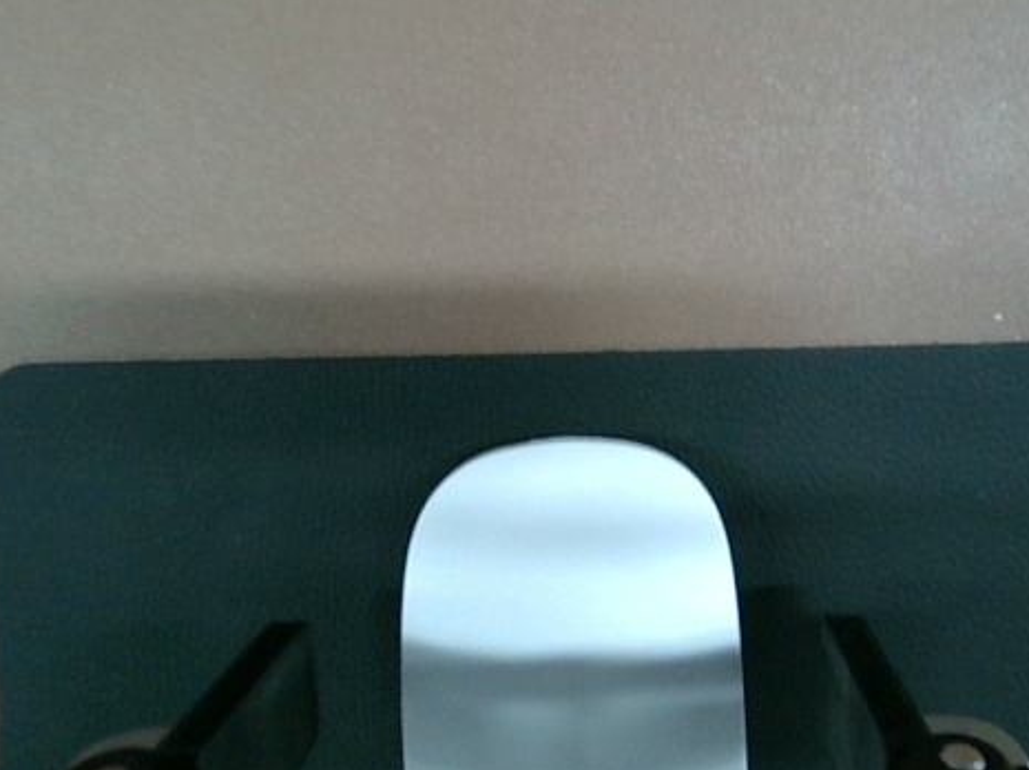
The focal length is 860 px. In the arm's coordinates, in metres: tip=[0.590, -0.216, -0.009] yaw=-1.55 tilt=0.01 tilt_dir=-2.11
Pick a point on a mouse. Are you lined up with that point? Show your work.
Mouse: at (576, 633)
Going straight down, the gripper lands at: (572, 634)
Error right in the image ≈ 0.001 m
Error up in the image ≈ 0.008 m
Image right, in the arm's axes = (cos(yaw), sin(yaw)) = (cos(-1.55), sin(-1.55)) = (0.021, -1.000)
Image up, in the arm's axes = (-sin(yaw), cos(yaw)) = (1.000, 0.021)
Move = error right · image right + error up · image up = 0.001 · (0.021, -1.000) + 0.008 · (1.000, 0.021) = (0.008, -0.001) m
Goal = tip + move = (0.590, -0.216) + (0.008, -0.001) = (0.598, -0.217) m
Length of the move = √(0.008² + (-0.001)²) = 0.008 m
Lined up (within 0.02 m)? 0.008 < 0.02, so yes
